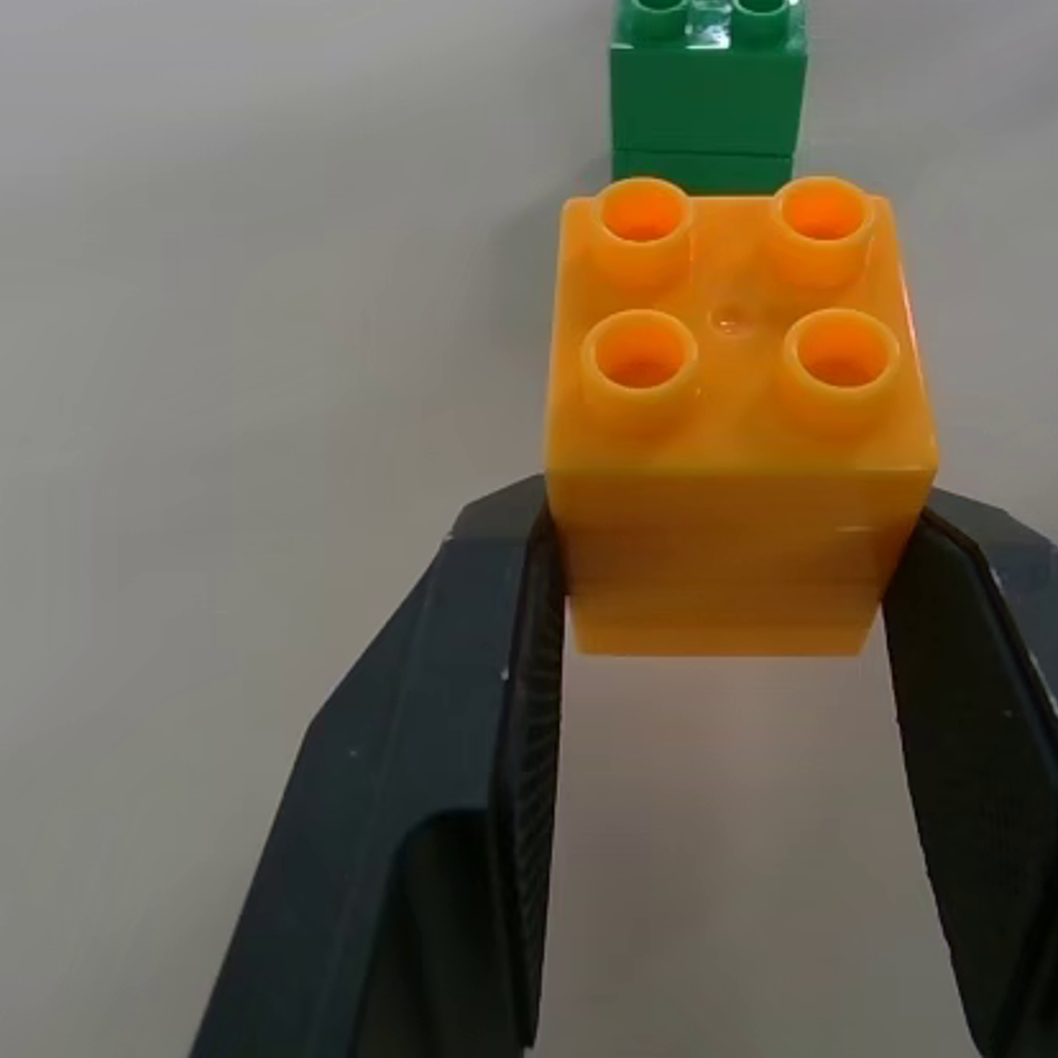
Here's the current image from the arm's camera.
Taking max over x of the image's centre point and the orange-yellow cube @ column 737, row 417, which would be picked, the centre or the object?
the object
If the photo were rotated 180 degrees, which side would the green cube @ column 711, row 60 end up on, right or left?
left
Pushing it toward the image centre, which direction does the orange-yellow cube @ column 737, row 417 go: right or left?
left
